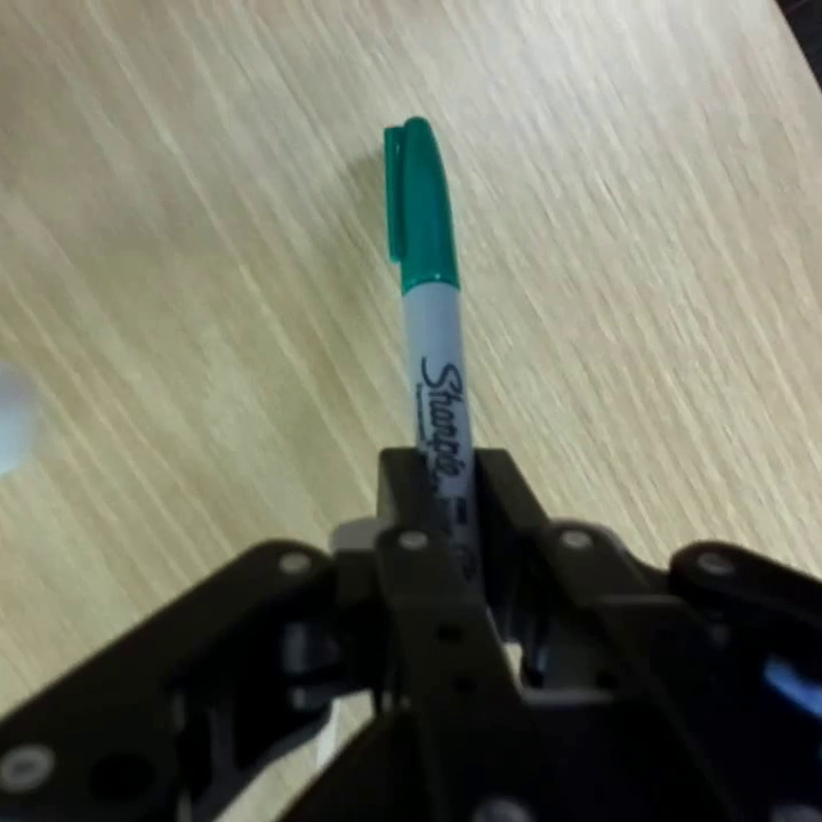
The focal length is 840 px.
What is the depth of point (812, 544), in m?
0.24
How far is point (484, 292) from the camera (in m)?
0.23
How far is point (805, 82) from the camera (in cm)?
22.0
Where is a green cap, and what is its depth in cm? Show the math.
Position in the image: (418, 207)
Opposite edges: (386, 209), (449, 201)
Apparent span = √((449 − 386)² + (209 − 201)²) = 64 px
Physical span ≈ 1.4 cm
Depth = focal length × physical span / apparent span = 840 × 1.4 / 64 = 18.4 cm
